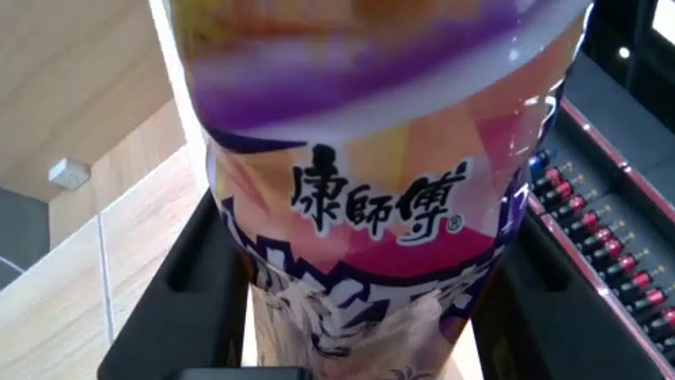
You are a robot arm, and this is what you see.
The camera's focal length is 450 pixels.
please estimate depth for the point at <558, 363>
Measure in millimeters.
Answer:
69mm
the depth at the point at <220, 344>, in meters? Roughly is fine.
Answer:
0.07m
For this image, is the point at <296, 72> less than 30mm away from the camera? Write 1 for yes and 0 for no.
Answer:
0
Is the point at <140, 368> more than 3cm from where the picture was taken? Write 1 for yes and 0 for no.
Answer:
1
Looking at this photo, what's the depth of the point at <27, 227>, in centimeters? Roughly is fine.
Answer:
132cm
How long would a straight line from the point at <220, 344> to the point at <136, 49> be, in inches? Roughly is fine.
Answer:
49in
